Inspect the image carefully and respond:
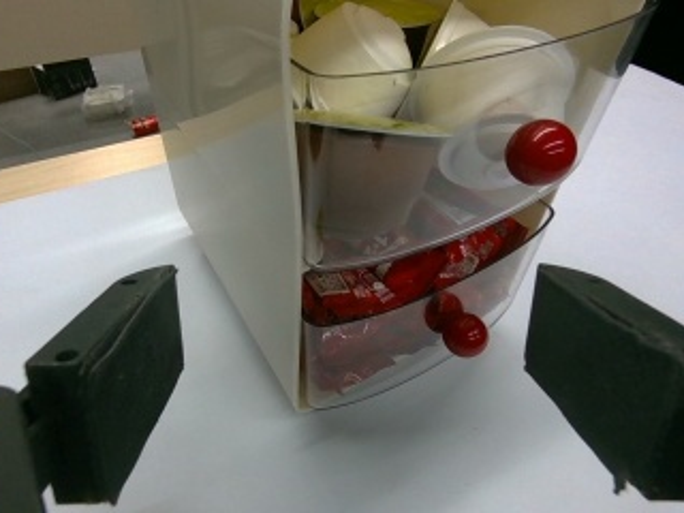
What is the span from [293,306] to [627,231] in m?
0.275

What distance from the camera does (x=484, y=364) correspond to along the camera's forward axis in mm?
239

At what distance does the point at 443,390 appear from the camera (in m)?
0.227

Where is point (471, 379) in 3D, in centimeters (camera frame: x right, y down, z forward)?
(6.3, 6.1, 23.2)

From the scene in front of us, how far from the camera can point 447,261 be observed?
0.188 metres

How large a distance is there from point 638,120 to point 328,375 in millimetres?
426

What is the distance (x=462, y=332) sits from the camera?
0.588 ft

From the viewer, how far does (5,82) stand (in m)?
1.760

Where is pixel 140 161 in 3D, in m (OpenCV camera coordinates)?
(-0.168, -0.079, 0.376)

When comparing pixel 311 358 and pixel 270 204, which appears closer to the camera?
pixel 270 204

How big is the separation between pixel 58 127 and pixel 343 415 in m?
1.876

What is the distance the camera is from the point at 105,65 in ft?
6.665

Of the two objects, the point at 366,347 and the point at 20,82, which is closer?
the point at 366,347

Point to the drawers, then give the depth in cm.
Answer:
(351,385), 18.9 cm

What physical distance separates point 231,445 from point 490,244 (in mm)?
140

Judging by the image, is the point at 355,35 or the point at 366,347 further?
the point at 366,347

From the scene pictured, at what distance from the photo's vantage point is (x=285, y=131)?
0.104m

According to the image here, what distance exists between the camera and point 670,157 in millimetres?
399
